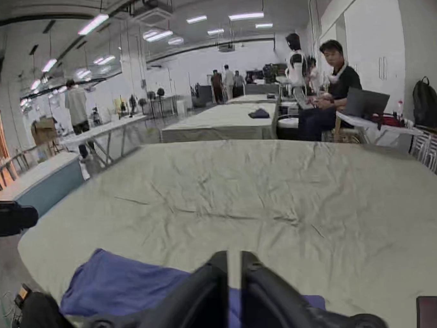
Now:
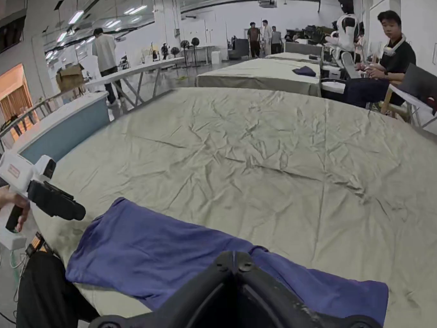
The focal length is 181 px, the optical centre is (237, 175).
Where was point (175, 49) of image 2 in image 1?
[143, 101]
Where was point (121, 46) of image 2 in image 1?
[91, 97]
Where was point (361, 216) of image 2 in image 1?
[297, 243]
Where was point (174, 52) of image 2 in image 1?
[141, 103]
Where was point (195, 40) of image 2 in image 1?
[160, 91]
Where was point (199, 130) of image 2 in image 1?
[159, 187]
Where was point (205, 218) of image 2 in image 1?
[164, 260]
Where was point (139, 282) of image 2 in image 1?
[117, 311]
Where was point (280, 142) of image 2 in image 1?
[227, 190]
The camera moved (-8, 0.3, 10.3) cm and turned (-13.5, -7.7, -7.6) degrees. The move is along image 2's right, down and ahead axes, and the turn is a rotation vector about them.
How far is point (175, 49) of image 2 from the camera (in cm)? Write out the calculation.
Same point in image 1: (143, 101)
Lens distortion: too large to triangulate
Estimated depth ~ 556.6 cm
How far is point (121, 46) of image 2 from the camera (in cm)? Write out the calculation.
Same point in image 1: (91, 97)
Lens distortion: too large to triangulate
Estimated depth ~ 577.7 cm
